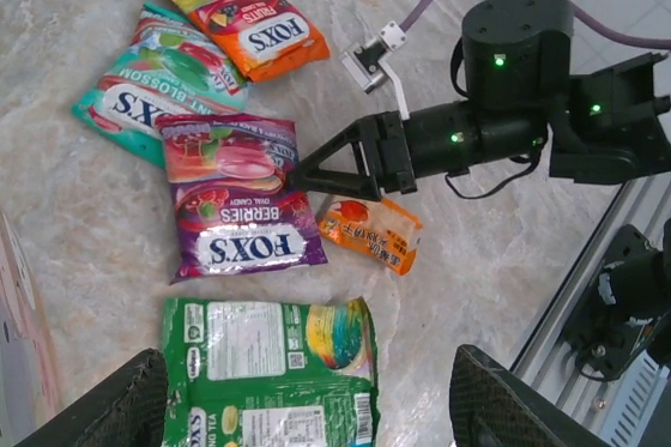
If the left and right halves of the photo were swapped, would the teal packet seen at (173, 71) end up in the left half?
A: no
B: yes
A: no
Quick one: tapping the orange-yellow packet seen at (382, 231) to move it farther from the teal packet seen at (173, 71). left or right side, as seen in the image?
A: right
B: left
B: left
